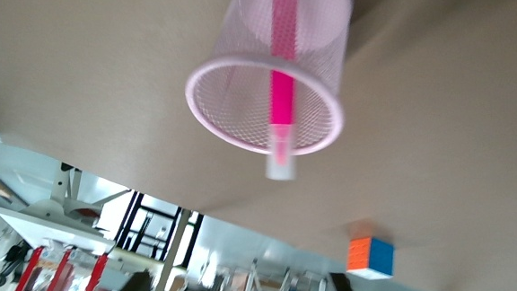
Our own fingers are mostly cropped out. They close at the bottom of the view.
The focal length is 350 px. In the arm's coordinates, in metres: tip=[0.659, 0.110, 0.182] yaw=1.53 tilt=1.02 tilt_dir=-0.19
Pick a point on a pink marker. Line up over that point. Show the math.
Pink marker: at (281, 96)
Where the gripper would land: (308, 11)
Error right in the picture ~ -0.005 m
Error up in the picture ~ -0.012 m
Picture right, in the arm's axes = (cos(yaw), sin(yaw)) = (cos(1.53), sin(1.53)) = (0.041, 0.999)
Picture up, in the arm's axes = (-sin(yaw), cos(yaw)) = (-0.999, 0.041)
Move = error right * picture right + error up * picture up = -0.005 * (0.041, 0.999) + (-0.012) * (-0.999, 0.041) = (0.012, -0.005) m
New position = tip + move = (0.659, 0.110) + (0.012, -0.005) = (0.671, 0.105) m
Length of the move = sqrt(0.012**2 + (-0.005)**2) = 0.013 m
Lined up to begin with (within 0.02 m)? 0.013 < 0.02, so yes
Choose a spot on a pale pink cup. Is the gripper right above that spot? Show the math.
Pale pink cup: at (242, 49)
Where the gripper would land: (308, 11)
Error right in the picture ~ -0.025 m
Error up in the picture ~ 0.037 m, after correcting for the viewing angle (in raw pixels, the point is below the landing spot)
Picture right, in the arm's axes = (cos(yaw), sin(yaw)) = (cos(1.53), sin(1.53)) = (0.041, 0.999)
Picture up, in the arm's axes = (-sin(yaw), cos(yaw)) = (-0.999, 0.041)
Move = error right * picture right + error up * picture up = -0.025 * (0.041, 0.999) + 0.037 * (-0.999, 0.041) = (-0.038, -0.023) m
New position = tip + move = (0.659, 0.110) + (-0.038, -0.023) = (0.621, 0.087) m
Length of the move = sqrt((-0.038)**2 + (-0.023)**2) = 0.044 m
Lined up (within 0.02 m)? 0.044 >= 0.02, so no
